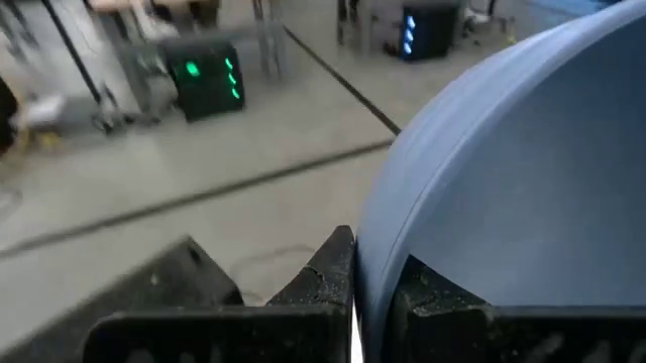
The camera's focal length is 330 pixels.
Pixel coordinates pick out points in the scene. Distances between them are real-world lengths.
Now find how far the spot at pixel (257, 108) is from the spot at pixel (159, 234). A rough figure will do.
About 1.3 m.
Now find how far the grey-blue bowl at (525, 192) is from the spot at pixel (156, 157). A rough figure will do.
About 2.3 m.
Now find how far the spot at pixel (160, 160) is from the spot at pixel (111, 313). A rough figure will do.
About 1.5 m.
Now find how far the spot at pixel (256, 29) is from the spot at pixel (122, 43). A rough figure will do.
About 0.9 m.
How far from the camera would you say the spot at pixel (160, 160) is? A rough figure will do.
Close to 2.1 m.
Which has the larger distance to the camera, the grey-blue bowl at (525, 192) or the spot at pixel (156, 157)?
The spot at pixel (156, 157).
